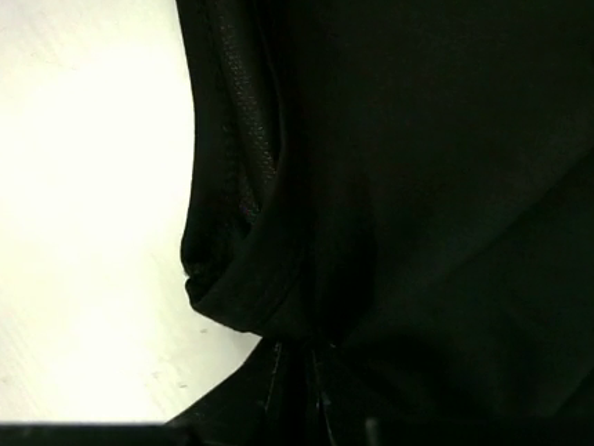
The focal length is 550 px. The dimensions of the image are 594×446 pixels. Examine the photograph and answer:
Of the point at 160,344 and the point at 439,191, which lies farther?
the point at 160,344

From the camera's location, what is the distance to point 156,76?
0.618 ft

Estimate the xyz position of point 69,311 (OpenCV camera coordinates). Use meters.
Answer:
(-0.087, 0.034, 0.206)

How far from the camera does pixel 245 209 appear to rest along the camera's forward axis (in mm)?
180

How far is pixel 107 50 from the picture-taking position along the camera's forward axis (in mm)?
189

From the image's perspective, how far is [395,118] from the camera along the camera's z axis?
0.171m

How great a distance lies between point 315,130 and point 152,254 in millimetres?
75

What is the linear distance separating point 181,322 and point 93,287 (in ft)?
0.119

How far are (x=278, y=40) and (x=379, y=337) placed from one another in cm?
10.1

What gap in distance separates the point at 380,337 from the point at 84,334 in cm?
11.3

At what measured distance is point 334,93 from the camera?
0.570ft

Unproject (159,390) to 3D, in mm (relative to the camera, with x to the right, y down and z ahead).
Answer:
(-53, 65, 206)

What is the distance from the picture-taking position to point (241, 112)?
0.572 feet

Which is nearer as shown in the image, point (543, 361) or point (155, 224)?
point (543, 361)

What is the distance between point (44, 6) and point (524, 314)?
191mm

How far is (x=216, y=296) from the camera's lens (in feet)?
0.577

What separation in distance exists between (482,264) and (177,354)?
0.376ft

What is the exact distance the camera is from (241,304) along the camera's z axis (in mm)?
176

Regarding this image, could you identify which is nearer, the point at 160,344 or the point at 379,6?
the point at 379,6

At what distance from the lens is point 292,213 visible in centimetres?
17.5

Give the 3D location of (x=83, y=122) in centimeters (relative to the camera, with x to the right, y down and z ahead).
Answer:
(-7.5, -3.5, 19.4)
